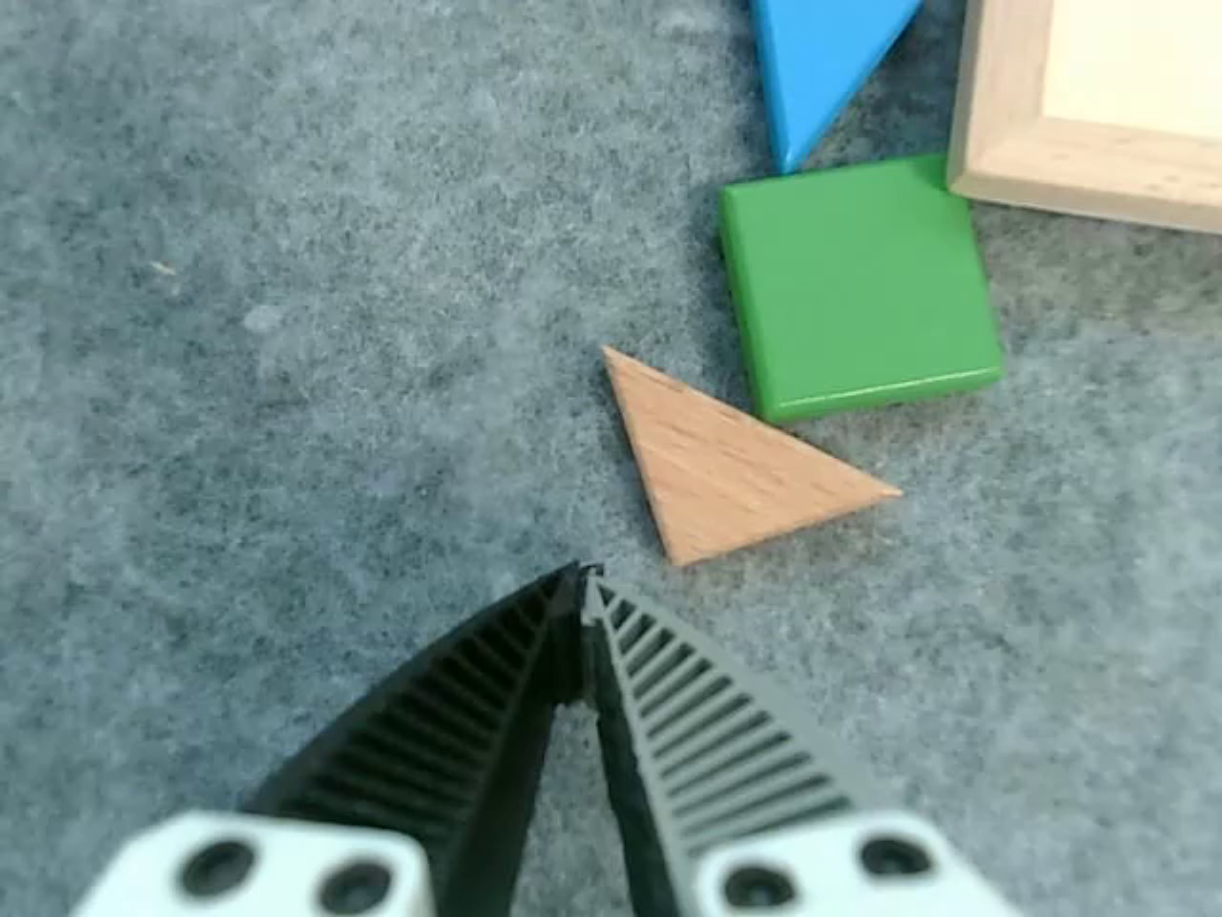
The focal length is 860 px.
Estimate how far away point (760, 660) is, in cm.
13.3
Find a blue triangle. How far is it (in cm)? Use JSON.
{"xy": [821, 46], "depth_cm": 12.9}
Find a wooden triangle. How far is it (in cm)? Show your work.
Pixel: (732, 482)
Endpoints: (682, 564), (753, 419)
Size in pixels = √((753 − 682)² + (564 − 419)²) = 161 px
Physical size ≈ 2.4 cm
Depth = focal length × physical size ÷ size in pixels = 860 × 2.4 ÷ 161 = 12.8 cm
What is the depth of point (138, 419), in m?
0.140
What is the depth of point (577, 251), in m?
0.138
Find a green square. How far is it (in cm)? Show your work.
Pixel: (860, 285)
Endpoints: (738, 307), (980, 265)
Size in pixels = √((980 − 738)² + (307 − 265)²) = 246 px
Physical size ≈ 3.6 cm
Depth = focal length × physical size ÷ size in pixels = 860 × 3.6 ÷ 246 = 12.6 cm
